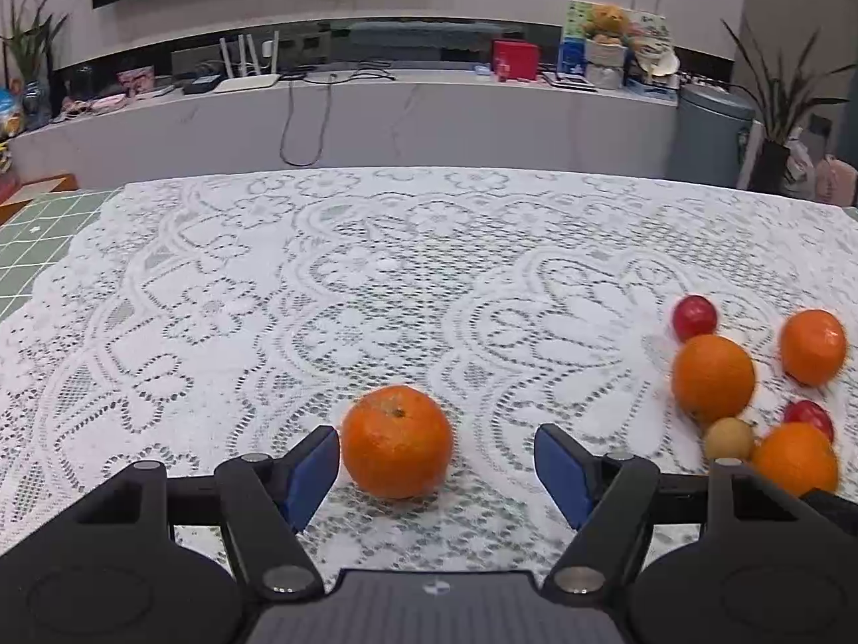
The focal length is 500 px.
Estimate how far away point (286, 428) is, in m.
0.218
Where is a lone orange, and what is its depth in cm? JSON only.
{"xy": [398, 440], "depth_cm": 17.5}
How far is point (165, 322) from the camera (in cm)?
27.8
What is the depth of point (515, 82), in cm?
142.1
